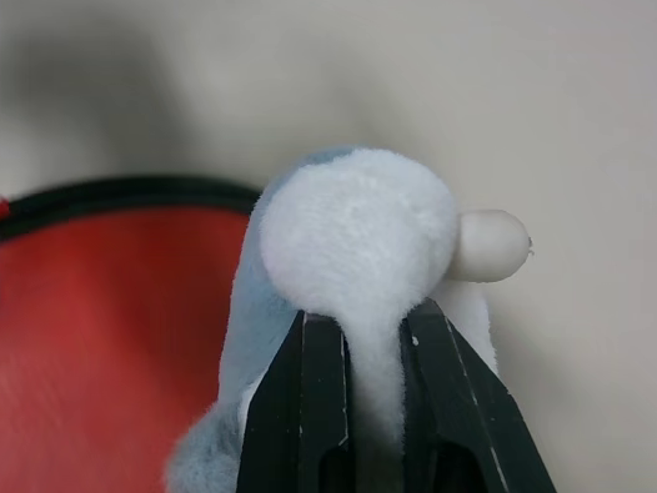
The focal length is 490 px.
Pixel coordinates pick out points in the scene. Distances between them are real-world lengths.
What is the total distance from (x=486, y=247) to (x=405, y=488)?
46 mm

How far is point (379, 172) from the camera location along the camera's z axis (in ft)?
0.293

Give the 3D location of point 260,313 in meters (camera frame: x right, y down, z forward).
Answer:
(-0.013, 0.013, 0.095)

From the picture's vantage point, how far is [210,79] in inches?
8.43

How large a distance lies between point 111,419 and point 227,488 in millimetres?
77

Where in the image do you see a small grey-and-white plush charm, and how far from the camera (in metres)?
[339,278], 0.079 metres

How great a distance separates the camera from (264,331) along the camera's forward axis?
0.094 metres

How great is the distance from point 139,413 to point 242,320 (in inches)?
2.67

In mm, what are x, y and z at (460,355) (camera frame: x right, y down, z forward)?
(19, 16, 72)

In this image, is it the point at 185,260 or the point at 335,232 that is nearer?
the point at 335,232

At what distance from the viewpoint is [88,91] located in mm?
201

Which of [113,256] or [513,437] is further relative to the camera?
[113,256]

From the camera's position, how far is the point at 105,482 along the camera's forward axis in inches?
5.20

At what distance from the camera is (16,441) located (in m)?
0.132

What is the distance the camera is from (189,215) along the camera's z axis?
0.572 ft

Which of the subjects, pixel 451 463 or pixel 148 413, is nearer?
pixel 451 463

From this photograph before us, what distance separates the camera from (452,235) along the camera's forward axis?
90 millimetres

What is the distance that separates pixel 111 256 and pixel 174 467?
96 mm
